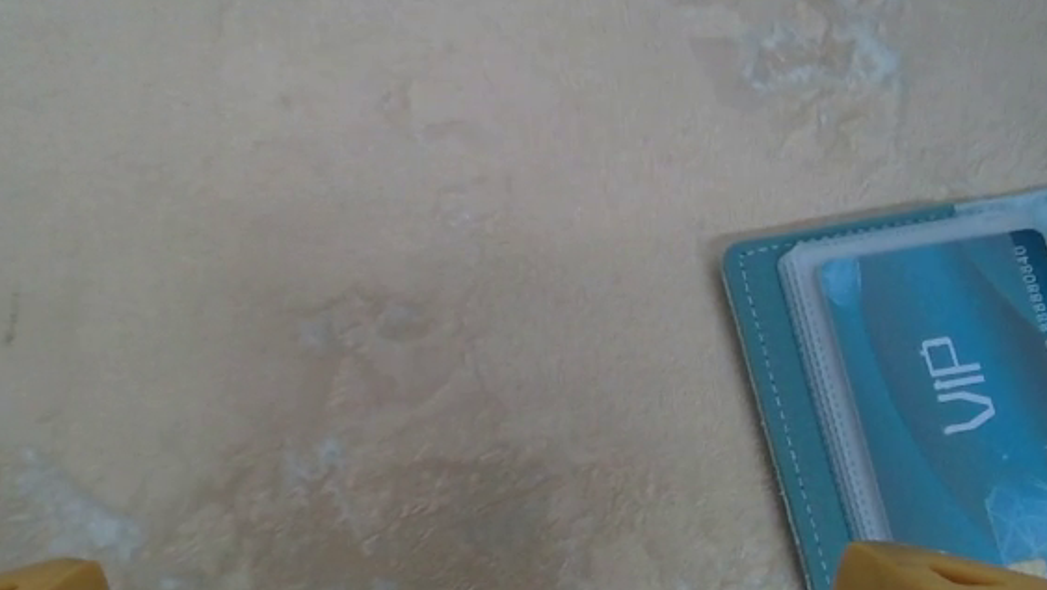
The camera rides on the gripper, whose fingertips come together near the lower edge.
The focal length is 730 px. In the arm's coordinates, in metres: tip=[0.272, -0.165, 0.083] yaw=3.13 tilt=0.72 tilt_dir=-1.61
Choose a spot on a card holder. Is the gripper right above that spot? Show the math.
Card holder: pixel (774, 415)
Where the gripper would land: (455, 554)
Error right in the image ≈ 0.071 m
Error up in the image ≈ 0.030 m
Image right, in the arm's axes = (cos(yaw), sin(yaw)) = (cos(3.13), sin(3.13)) = (-1.000, 0.012)
Image up, in the arm's axes = (-sin(yaw), cos(yaw)) = (-0.012, -1.000)
Move = error right × image right + error up × image up = 0.071 × (-1.000, 0.012) + 0.030 × (-0.012, -1.000) = (-0.071, -0.029) m
Target = tip + move = (0.272, -0.165) + (-0.071, -0.029) = (0.201, -0.194) m
Length of the move = √((-0.071)² + (-0.029)²) = 0.077 m
Lined up (within 0.02 m)? 0.077 ≥ 0.02, so no
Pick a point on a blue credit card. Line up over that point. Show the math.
Blue credit card: pixel (958, 399)
Where the gripper would land: (455, 554)
Error right in the image ≈ 0.110 m
Error up in the image ≈ 0.033 m
Image right, in the arm's axes = (cos(yaw), sin(yaw)) = (cos(3.13), sin(3.13)) = (-1.000, 0.012)
Image up, in the arm's axes = (-sin(yaw), cos(yaw)) = (-0.012, -1.000)
Move = error right × image right + error up × image up = 0.110 × (-1.000, 0.012) + 0.033 × (-0.012, -1.000) = (-0.110, -0.032) m
Target = tip + move = (0.272, -0.165) + (-0.110, -0.032) = (0.162, -0.197) m
Length of the move = √((-0.110)² + (-0.032)²) = 0.115 m
Lined up before moving (within 0.02 m)? 0.115 ≥ 0.02, so no
